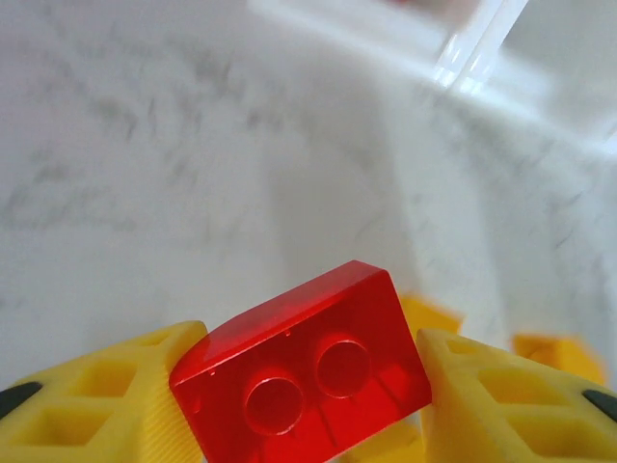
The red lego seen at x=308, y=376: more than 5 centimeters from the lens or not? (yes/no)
Yes

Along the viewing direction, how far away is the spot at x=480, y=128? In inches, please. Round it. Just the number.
10

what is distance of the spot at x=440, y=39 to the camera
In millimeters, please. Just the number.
199

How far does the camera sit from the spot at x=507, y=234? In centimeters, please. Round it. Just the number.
24

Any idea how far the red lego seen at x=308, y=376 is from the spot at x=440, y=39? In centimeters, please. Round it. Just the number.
19

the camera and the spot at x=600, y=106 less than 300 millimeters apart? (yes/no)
Yes

